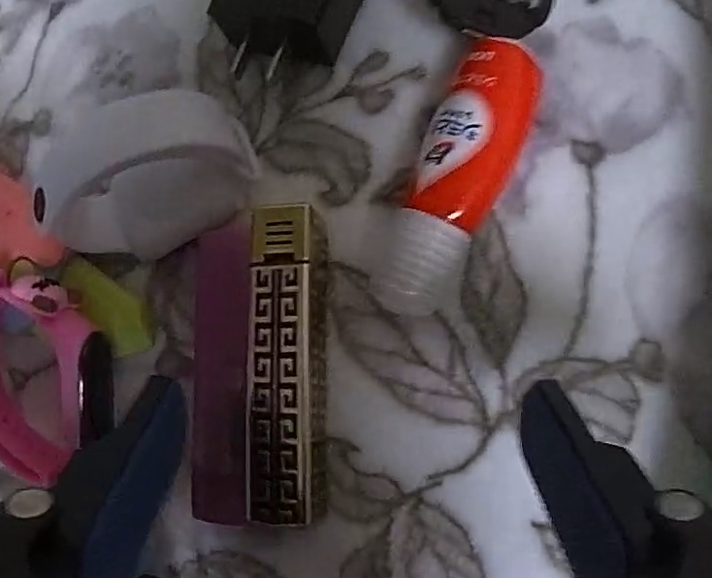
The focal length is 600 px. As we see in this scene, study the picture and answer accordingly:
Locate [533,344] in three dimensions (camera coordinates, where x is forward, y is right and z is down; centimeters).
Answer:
(14.8, 4.5, 1.5)

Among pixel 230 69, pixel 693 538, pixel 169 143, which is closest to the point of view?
pixel 693 538

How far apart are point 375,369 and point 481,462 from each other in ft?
0.119

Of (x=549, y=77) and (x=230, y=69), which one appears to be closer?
(x=549, y=77)

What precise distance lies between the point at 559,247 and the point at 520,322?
0.022 meters

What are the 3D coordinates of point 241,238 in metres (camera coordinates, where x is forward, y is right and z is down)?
(0.160, -0.031, -0.014)

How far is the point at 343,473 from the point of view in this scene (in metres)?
0.151

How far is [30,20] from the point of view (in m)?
0.209

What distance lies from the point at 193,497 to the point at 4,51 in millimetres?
198

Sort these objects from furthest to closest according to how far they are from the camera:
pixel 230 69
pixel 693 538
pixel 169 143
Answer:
pixel 230 69 > pixel 169 143 > pixel 693 538

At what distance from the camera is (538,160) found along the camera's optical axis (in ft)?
0.514

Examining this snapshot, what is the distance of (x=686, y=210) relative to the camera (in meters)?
0.146

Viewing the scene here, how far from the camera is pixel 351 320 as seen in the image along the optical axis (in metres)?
0.158

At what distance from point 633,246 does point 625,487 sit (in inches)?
3.38

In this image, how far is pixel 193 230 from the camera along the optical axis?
0.166 meters

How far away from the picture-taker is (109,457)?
8.7 cm

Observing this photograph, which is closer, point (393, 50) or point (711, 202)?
point (711, 202)

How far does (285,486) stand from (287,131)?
10.1 centimetres

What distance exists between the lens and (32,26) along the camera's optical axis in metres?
0.208

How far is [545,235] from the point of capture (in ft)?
0.500

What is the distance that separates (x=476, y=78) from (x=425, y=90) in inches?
1.01

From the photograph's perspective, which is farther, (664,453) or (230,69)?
(230,69)

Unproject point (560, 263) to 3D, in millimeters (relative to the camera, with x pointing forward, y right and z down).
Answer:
(150, 53, -6)
